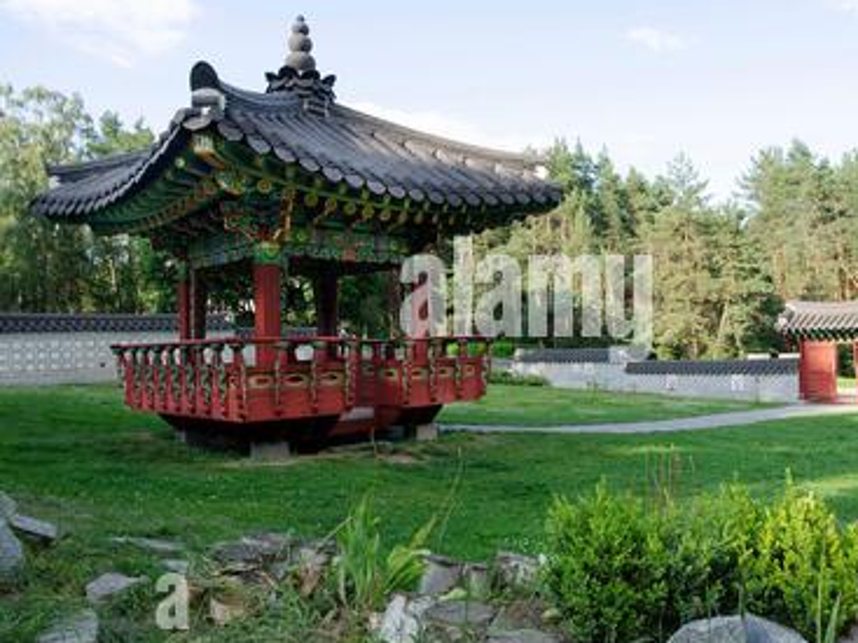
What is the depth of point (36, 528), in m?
4.621
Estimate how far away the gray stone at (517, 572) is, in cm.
397.2
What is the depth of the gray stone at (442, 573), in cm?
401.6
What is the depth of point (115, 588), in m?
3.906
